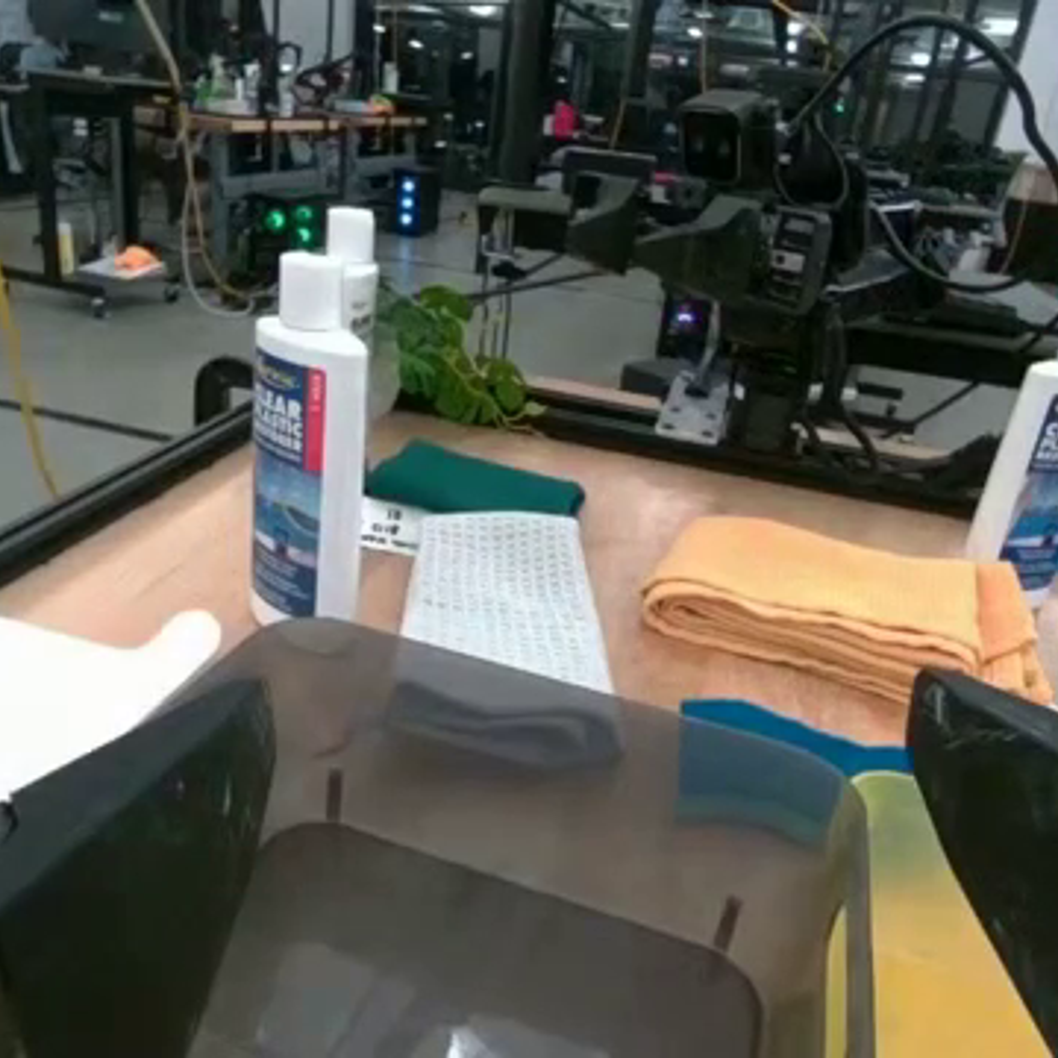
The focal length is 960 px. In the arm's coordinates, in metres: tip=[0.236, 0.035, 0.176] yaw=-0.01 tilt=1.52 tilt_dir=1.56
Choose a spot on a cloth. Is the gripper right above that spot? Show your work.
Cloth: pixel (774, 592)
Where the gripper would land: below the image
Error right in the image ≈ 0.150 m
Error up in the image ≈ 0.357 m
Image right, in the arm's axes = (cos(yaw), sin(yaw)) = (cos(-0.01), sin(-0.01)) = (1.000, -0.010)
Image up, in the arm's axes = (-sin(yaw), cos(yaw)) = (0.010, 1.000)
Move = error right × image right + error up × image up = 0.150 × (1.000, -0.010) + 0.357 × (0.010, 1.000) = (0.154, 0.355) m
Target = tip + move = (0.236, 0.035) + (0.154, 0.355) = (0.390, 0.390) m
Distance to move = √(0.154² + 0.355²) = 0.387 m
Lined up (within 0.02 m)? 0.387 ≥ 0.02, so no
